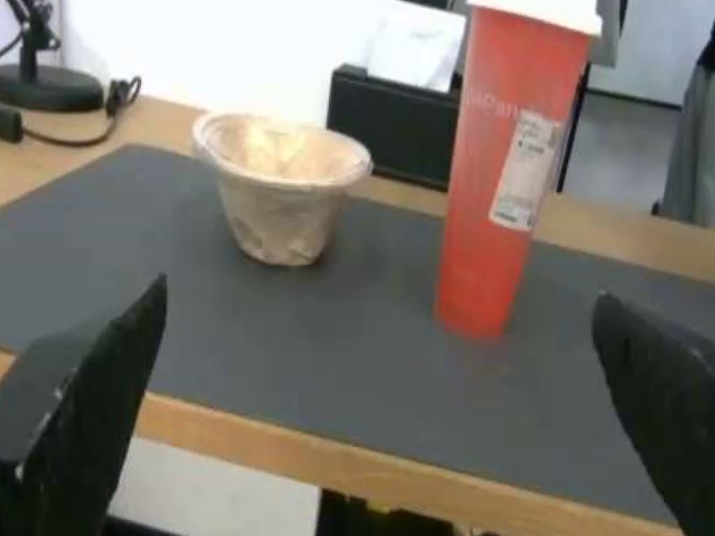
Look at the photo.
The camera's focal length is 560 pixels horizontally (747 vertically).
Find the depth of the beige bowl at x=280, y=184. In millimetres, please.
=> 381
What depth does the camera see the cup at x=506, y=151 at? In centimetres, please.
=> 37.2
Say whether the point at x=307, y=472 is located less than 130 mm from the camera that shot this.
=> no
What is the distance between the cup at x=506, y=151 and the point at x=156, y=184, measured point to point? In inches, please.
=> 13.9
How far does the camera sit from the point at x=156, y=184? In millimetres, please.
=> 556
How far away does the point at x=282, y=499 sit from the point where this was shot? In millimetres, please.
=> 1169
